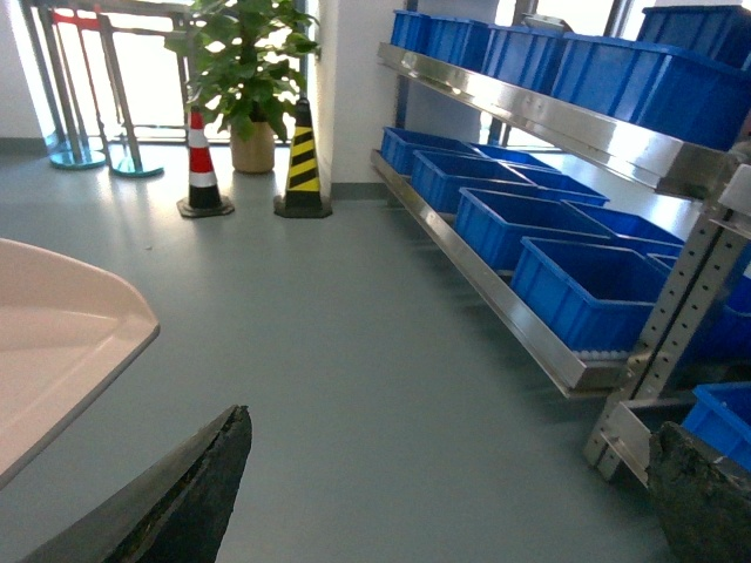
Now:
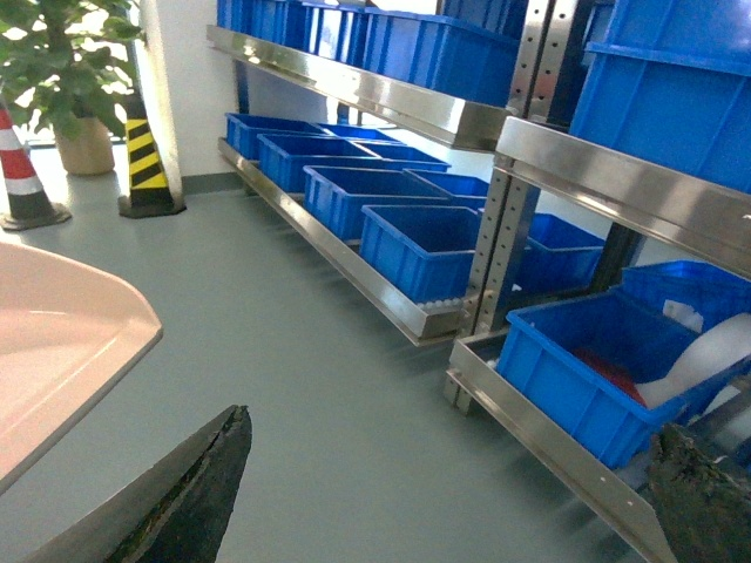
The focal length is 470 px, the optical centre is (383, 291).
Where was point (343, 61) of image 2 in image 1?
[527, 87]
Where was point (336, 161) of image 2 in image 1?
[491, 185]
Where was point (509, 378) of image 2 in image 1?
hidden
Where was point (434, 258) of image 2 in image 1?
[602, 306]
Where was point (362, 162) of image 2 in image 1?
[517, 188]
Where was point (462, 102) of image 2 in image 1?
[680, 143]
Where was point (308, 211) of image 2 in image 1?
[457, 233]
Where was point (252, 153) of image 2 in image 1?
[405, 167]
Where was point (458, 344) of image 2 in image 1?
[620, 406]
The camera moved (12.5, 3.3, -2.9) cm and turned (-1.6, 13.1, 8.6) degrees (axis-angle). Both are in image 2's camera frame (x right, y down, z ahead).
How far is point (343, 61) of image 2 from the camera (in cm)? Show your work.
In image 1: (527, 87)
Lens distortion: small
With the camera's turn undone = (527, 87) rotated by (1.6, -13.1, -8.6) degrees = (385, 68)
Disparity in x = 385 - 343 = 42 px
Pixels from centre = 385 - 383 = 2 px
Depth = (focal length × move right - pixels from centre × move ahead) / disparity = (470 × 12.5 - 2 × (-2.9)) / 42 = (5875 - (-5.8)) / 42 = 5880.8 / 42 = 140.0 cm
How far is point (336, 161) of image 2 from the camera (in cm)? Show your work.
In image 1: (491, 185)
Lens distortion: small
With the camera's turn undone = (491, 185) rotated by (1.6, -13.1, -8.6) degrees = (365, 167)
Disparity in x = 365 - 336 = 29 px
Pixels from centre = 365 - 383 = -18 px
Depth = (focal length × move right - pixels from centre × move ahead) / disparity = (470 × 12.5 - (-18) × (-2.9)) / 29 = (5875 - 52.2) / 29 = 5822.8 / 29 = 200.8 cm
